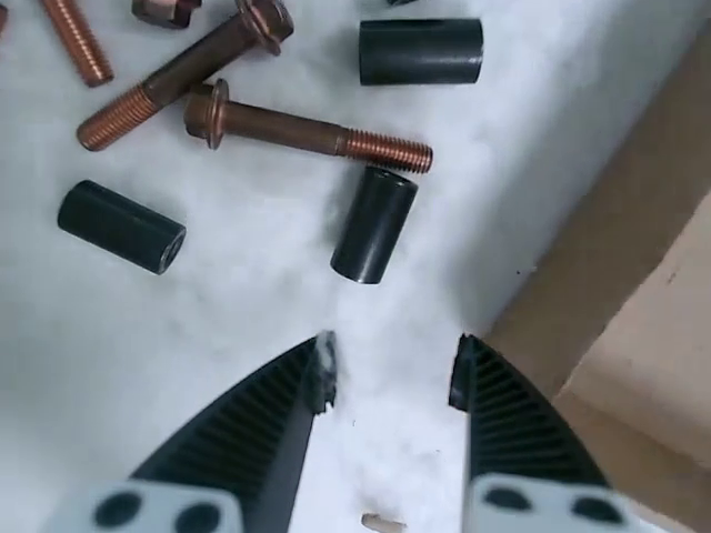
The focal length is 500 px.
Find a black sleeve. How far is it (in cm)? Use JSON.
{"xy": [374, 224], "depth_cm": 15.2}
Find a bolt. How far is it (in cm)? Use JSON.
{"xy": [300, 128], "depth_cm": 15.0}
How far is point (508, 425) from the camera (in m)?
0.096
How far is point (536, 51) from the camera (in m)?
0.153
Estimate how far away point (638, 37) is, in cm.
15.1
